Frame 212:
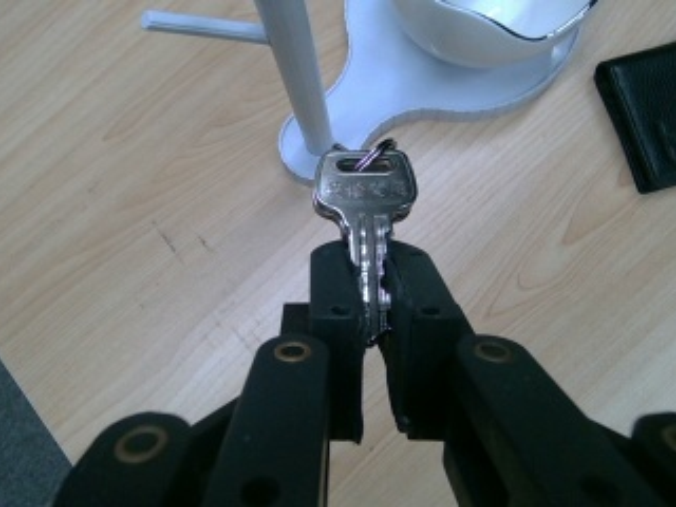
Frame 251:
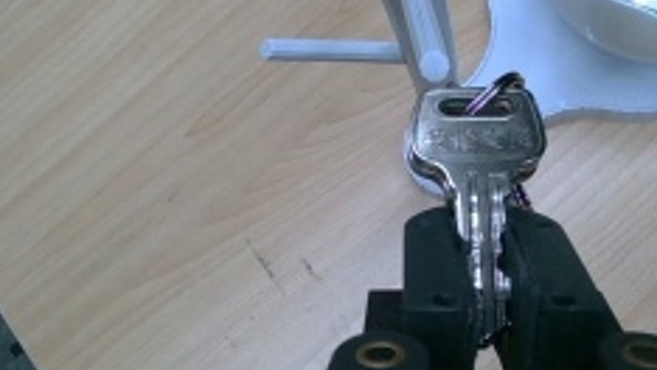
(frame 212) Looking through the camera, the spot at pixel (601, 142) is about 32 centimetres away.
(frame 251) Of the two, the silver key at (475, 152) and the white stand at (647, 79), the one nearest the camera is the silver key.
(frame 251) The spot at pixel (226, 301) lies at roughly 36 centimetres from the camera.
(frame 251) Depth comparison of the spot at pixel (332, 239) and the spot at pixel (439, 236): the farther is the spot at pixel (332, 239).
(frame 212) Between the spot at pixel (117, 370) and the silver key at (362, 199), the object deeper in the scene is the spot at pixel (117, 370).
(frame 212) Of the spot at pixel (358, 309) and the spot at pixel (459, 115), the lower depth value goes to the spot at pixel (358, 309).
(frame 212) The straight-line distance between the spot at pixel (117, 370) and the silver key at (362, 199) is 26 centimetres.
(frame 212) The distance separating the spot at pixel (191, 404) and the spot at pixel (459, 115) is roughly 27 centimetres.
